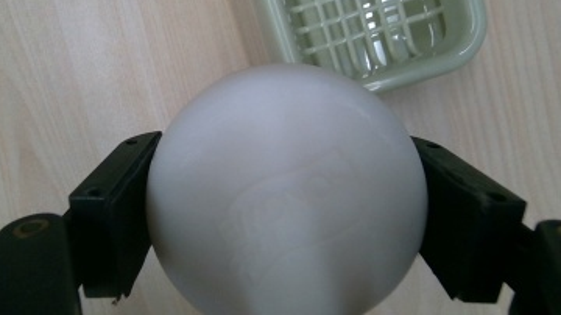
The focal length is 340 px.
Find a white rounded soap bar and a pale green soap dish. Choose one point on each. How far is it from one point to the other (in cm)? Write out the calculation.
White rounded soap bar: pixel (287, 186), depth ≈ 6.3 cm
Pale green soap dish: pixel (370, 5), depth ≈ 15.4 cm
Gap in the image plane ≈ 8.3 cm
Depth gap = 15.4 - 6.3 = 9.1 cm
Distance = √(gap in the image plane² + depth gap²) = √(8.3² + 9.1²) = 12.3 cm
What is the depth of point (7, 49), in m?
0.172
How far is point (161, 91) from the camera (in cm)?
17.3
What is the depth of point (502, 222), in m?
0.063
